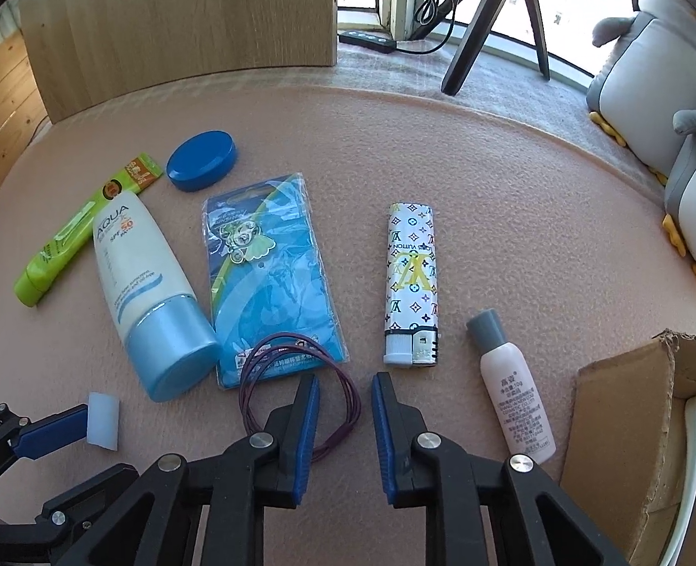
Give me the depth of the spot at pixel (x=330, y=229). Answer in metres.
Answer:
0.158 m, roughly.
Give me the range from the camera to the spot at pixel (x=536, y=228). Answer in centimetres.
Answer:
I'd estimate 15.8 cm.
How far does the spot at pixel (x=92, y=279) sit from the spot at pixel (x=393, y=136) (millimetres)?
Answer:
My estimate is 227 mm.
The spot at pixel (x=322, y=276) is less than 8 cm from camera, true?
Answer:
No.
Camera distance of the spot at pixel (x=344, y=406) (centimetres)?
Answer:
The spot at pixel (x=344, y=406) sits about 12.1 cm away.
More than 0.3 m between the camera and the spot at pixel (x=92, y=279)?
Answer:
No.
